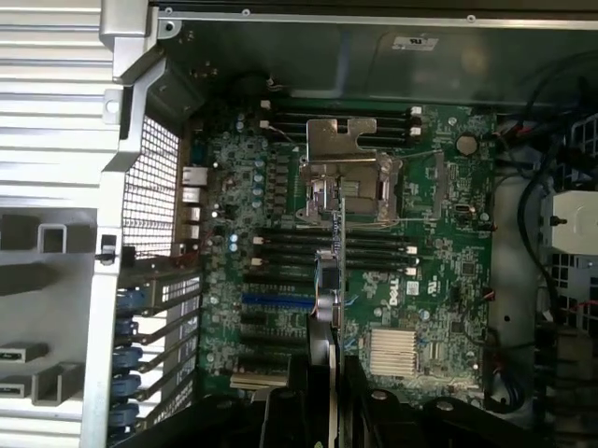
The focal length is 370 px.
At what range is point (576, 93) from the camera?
1.044ft

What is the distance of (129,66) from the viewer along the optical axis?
235mm

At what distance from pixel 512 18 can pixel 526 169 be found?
175 millimetres

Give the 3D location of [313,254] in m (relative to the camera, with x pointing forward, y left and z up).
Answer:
(0.367, -0.015, -0.026)

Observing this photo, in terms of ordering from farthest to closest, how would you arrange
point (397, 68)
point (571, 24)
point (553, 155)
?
point (553, 155) > point (397, 68) > point (571, 24)

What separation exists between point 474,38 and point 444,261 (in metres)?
0.199

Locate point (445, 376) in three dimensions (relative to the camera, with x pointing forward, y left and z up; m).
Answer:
(0.356, -0.143, -0.145)

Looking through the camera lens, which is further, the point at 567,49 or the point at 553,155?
the point at 553,155

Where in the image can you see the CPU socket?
[350,182]

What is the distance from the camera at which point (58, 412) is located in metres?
0.397

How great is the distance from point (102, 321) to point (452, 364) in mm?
311

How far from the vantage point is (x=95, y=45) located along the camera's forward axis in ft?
1.351

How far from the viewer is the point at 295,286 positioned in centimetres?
36.8

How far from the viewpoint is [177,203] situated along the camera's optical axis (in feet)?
1.115

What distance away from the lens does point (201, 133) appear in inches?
15.06

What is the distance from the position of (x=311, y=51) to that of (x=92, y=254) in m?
0.309

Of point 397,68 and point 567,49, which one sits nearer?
point 567,49

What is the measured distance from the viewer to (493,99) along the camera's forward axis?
349 mm
